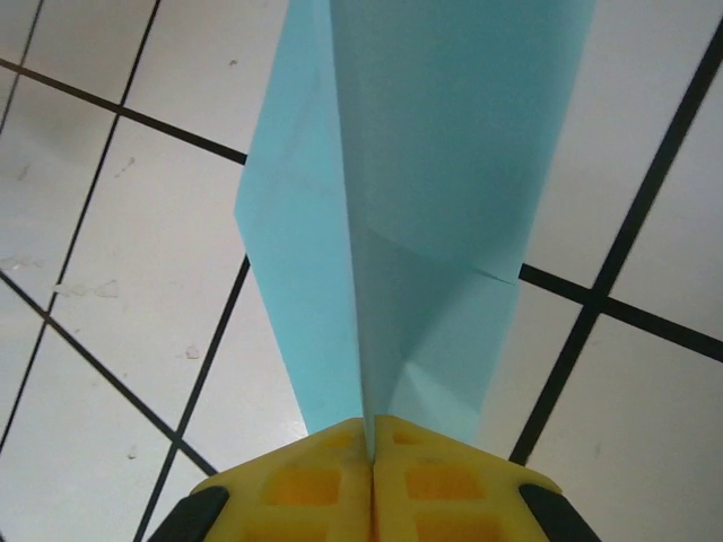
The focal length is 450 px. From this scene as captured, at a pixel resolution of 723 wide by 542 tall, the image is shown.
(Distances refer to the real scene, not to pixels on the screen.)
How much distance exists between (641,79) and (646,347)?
0.198ft

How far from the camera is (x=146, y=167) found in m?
0.180

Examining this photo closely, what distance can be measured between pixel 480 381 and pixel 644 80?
0.079 meters

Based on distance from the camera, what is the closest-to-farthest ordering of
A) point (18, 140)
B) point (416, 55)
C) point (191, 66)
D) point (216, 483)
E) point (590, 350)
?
point (216, 483) → point (590, 350) → point (416, 55) → point (191, 66) → point (18, 140)

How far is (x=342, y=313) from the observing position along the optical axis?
130 millimetres

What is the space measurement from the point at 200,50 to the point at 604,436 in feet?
0.607

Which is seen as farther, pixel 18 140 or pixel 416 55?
pixel 18 140

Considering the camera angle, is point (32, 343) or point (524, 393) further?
point (32, 343)

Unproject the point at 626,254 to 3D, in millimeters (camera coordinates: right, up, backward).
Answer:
(59, 5, -99)

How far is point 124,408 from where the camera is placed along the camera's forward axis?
17.1 cm

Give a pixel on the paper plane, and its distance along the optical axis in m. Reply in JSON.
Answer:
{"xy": [441, 168], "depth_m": 0.120}

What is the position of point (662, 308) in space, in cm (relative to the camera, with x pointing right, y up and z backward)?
(6.4, -0.7, -9.4)

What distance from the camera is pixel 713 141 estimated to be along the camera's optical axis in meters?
0.093

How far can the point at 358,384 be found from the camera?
0.124m

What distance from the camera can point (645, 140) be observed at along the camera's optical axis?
9.9 centimetres

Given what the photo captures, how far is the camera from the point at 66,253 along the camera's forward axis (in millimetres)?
201

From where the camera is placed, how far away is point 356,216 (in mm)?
131
